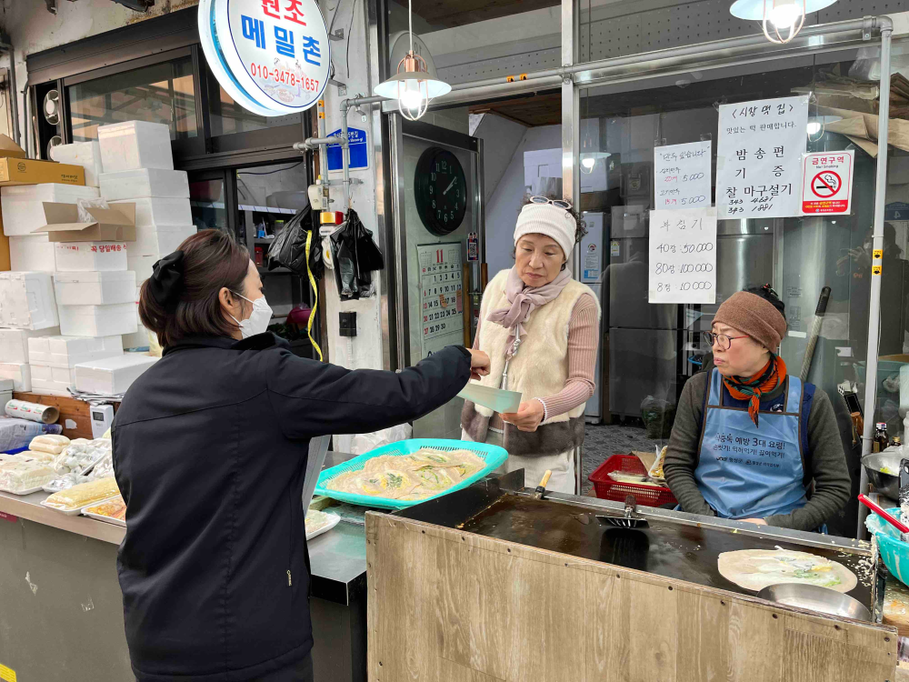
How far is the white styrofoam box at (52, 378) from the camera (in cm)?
410.2
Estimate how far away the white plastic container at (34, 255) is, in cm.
443.4
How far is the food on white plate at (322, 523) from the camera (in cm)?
183.0
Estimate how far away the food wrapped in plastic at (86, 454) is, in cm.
260.8
